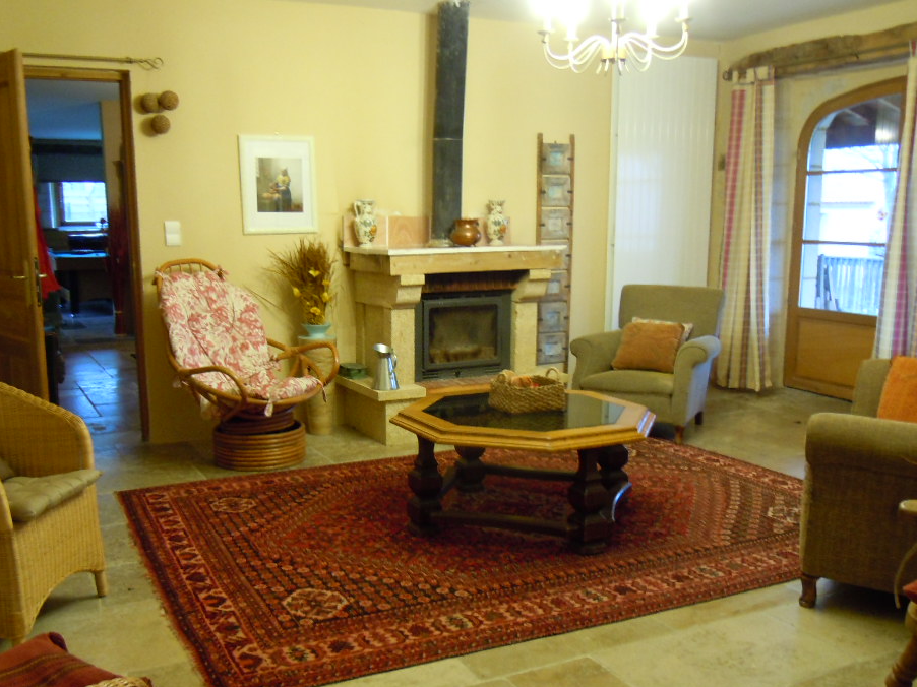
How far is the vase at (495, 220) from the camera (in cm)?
583.2
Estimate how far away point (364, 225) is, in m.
5.47
